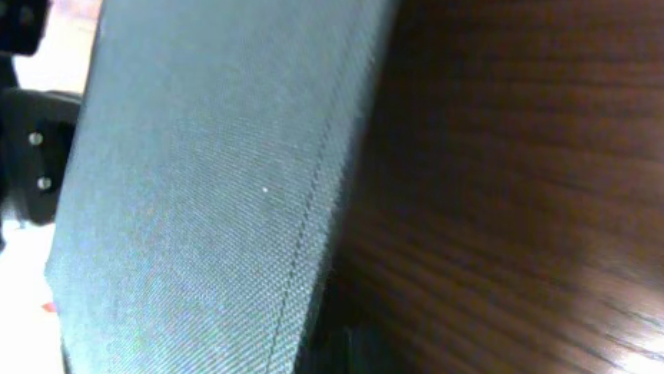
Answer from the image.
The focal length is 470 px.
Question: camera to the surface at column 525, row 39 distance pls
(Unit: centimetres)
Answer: 10 centimetres or so.

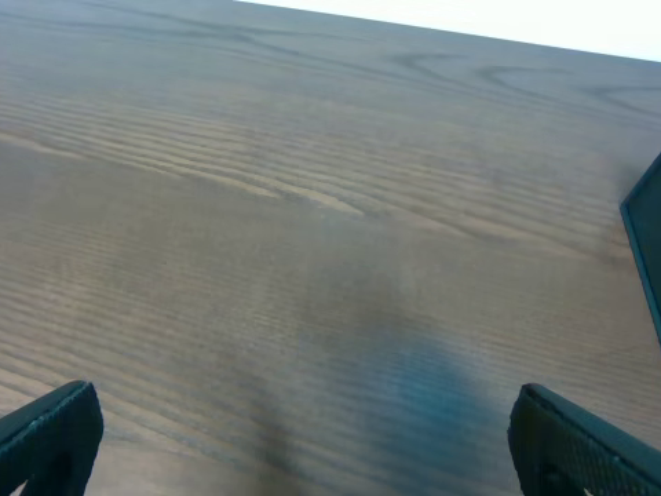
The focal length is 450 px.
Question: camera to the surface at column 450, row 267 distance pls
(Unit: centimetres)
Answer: 29 centimetres or so.

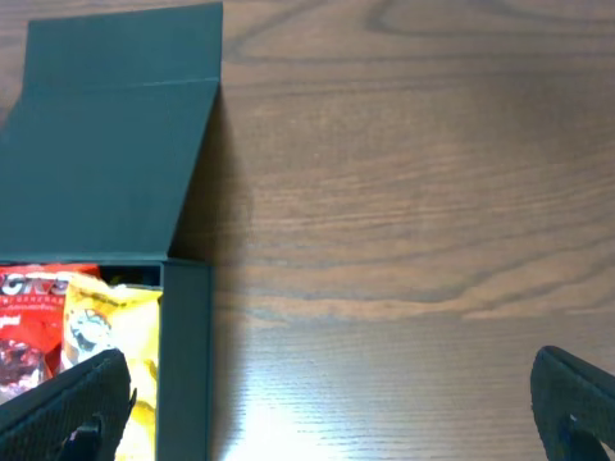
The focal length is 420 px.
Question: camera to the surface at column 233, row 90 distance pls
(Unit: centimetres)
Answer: 37 centimetres or so.

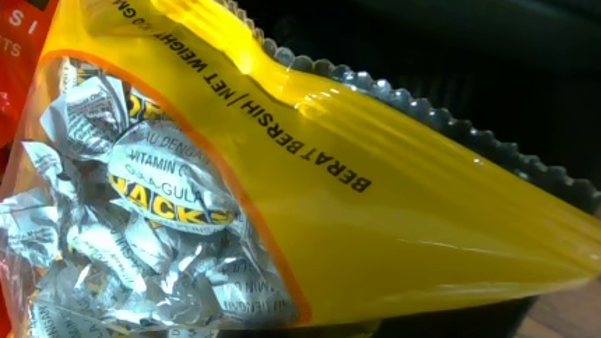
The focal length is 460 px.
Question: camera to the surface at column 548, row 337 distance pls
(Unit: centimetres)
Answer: 15 centimetres or so.

